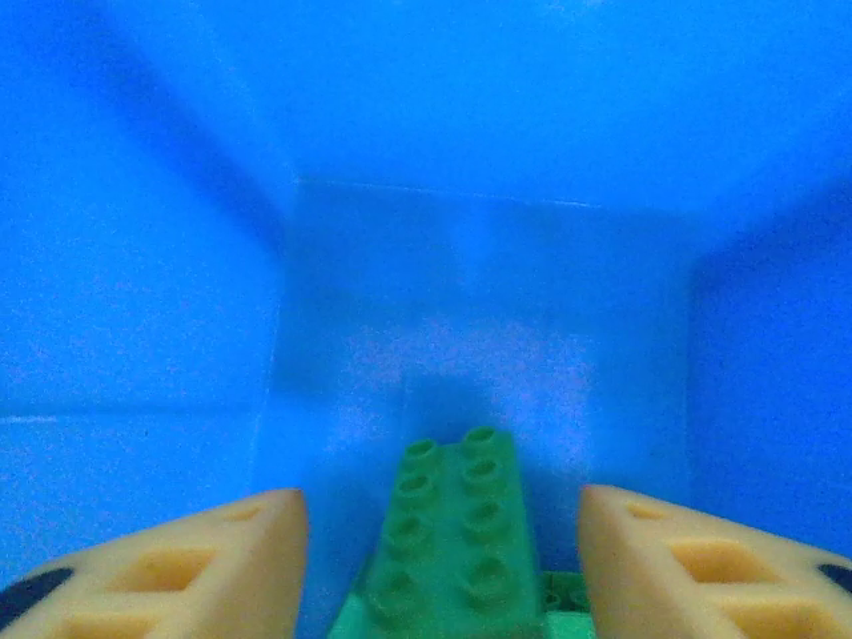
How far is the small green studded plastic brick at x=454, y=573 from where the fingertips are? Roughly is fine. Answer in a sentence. The gap from the gripper tips to the small green studded plastic brick at x=454, y=573 is around 1 cm.
